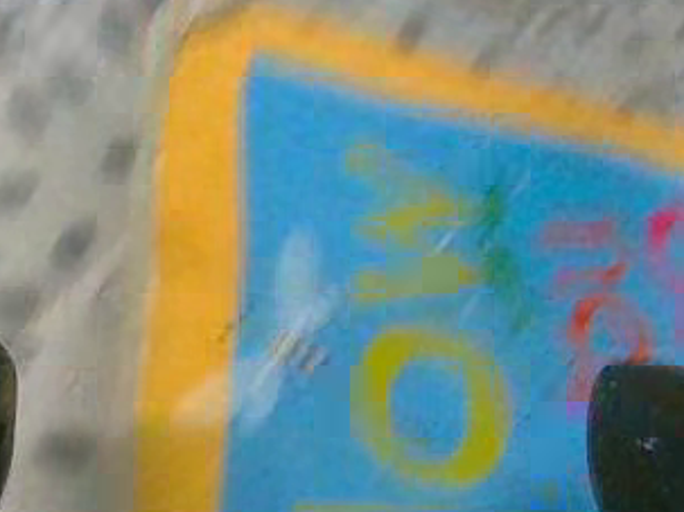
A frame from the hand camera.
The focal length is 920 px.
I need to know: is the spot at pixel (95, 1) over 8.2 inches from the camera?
nope
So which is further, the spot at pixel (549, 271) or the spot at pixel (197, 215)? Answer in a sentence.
The spot at pixel (549, 271) lies farther out.
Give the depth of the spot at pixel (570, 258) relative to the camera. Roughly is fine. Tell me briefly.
About 7 inches.
